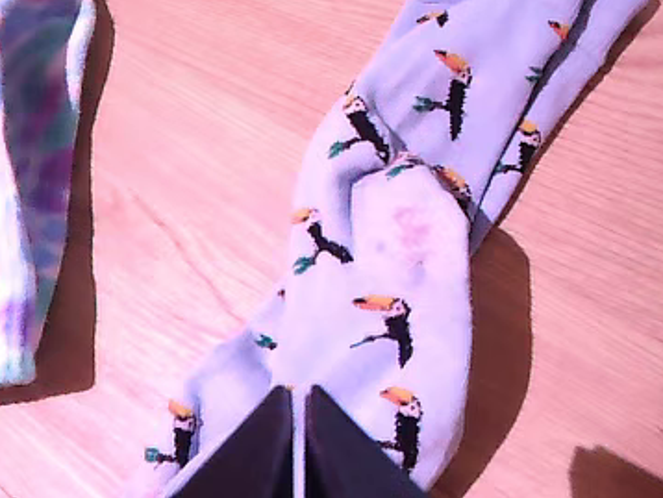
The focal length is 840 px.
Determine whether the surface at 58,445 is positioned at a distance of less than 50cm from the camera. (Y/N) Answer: Y
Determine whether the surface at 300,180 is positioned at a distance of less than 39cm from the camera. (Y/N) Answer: Y
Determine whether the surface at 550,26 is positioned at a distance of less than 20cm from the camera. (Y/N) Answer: N
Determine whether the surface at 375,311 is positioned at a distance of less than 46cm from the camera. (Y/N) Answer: Y
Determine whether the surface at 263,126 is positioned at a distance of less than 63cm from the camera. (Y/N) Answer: Y
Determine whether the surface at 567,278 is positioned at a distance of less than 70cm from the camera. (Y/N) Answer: Y
